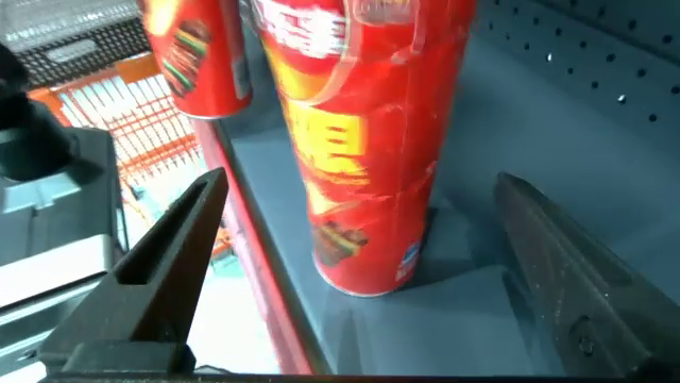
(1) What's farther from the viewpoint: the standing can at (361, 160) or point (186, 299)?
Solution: standing can at (361, 160)
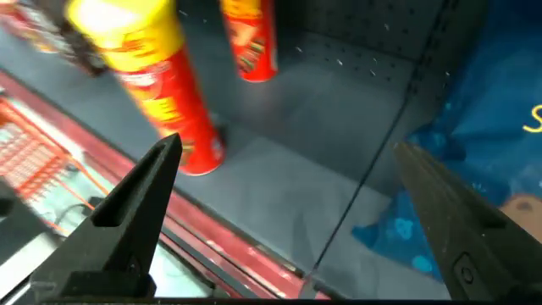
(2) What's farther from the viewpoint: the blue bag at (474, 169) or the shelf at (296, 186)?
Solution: shelf
